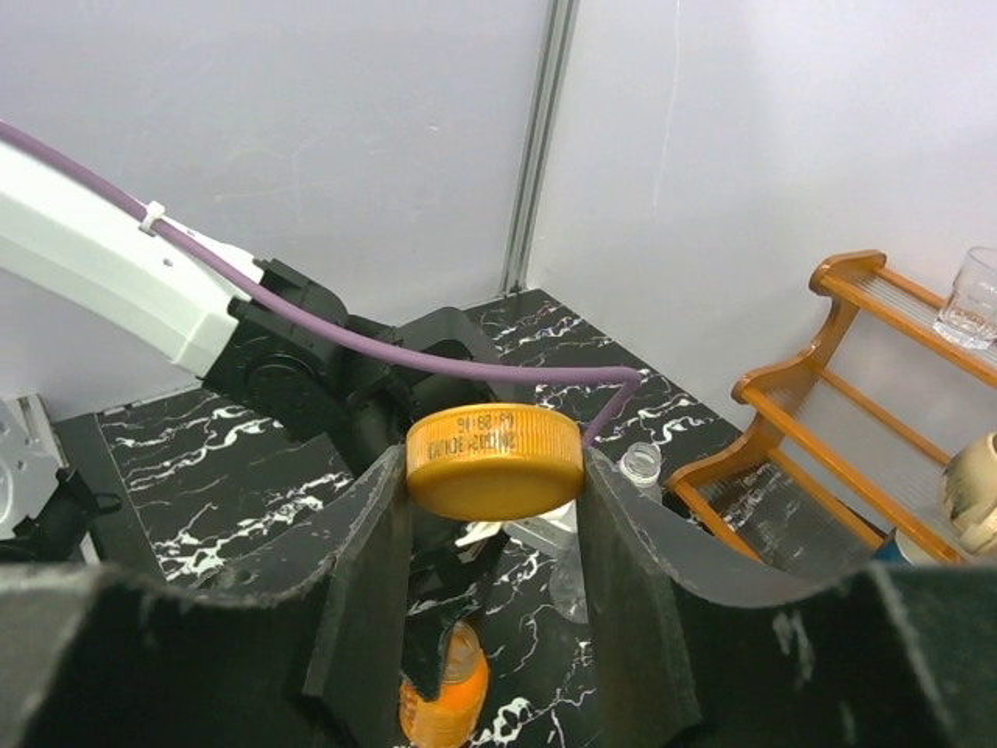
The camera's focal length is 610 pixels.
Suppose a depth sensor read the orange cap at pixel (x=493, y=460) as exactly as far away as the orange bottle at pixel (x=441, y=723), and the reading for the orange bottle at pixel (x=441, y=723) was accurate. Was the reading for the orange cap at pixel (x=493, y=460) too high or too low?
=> too high
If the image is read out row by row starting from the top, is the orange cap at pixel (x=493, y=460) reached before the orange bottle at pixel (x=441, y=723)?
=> yes
